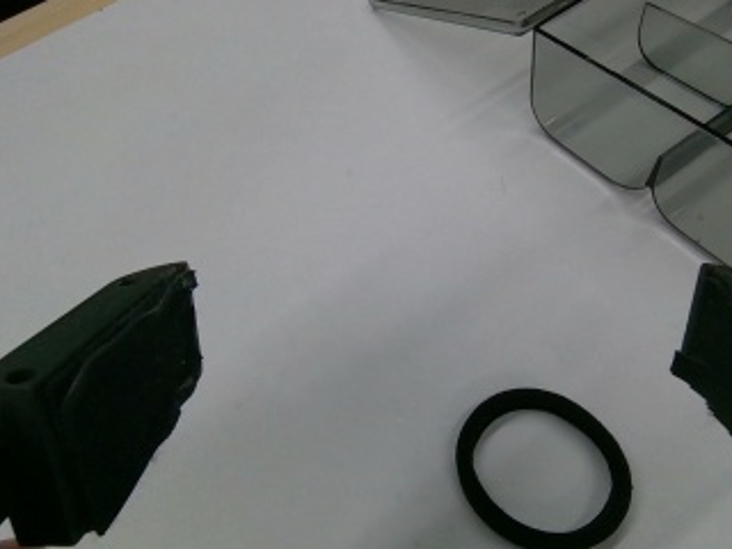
From the camera, how far is pixel column 383, row 515?

14.3 cm

From the camera's point of view, is pixel column 218, row 44 more than 20 cm away? Reply YES or NO.

YES

what is distance of pixel column 433, row 518 to the camera

14.0 cm

Roughly how far is pixel column 92, row 225 from pixel column 218, row 44 in the actual scene?

12.4 cm

How much distance separates the camera from pixel column 632, row 284?

16.1 cm

